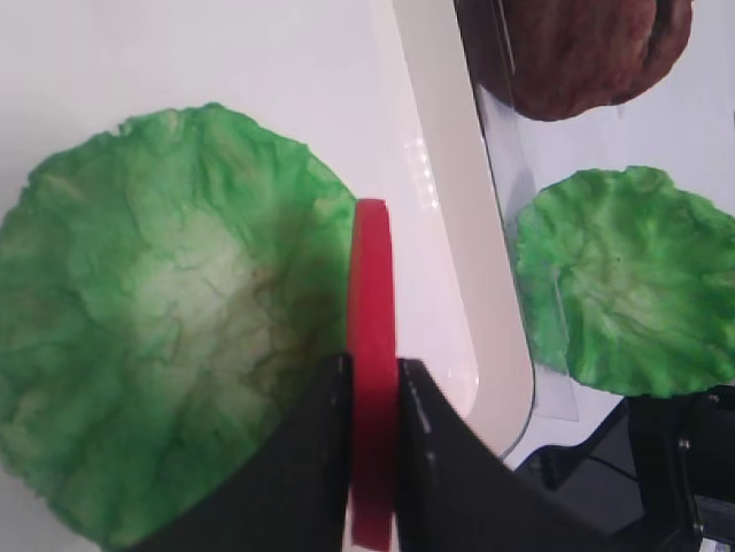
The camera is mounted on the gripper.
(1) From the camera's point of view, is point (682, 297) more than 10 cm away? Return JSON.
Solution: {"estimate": true}
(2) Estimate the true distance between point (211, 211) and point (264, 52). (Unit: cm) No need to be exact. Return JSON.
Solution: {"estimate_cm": 7}
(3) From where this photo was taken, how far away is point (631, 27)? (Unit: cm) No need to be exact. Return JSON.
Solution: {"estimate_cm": 20}
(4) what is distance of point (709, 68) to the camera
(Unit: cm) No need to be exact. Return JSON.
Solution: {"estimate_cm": 51}
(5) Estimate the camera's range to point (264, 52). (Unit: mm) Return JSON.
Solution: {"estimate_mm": 194}
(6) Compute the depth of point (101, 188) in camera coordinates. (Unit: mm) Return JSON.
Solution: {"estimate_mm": 133}
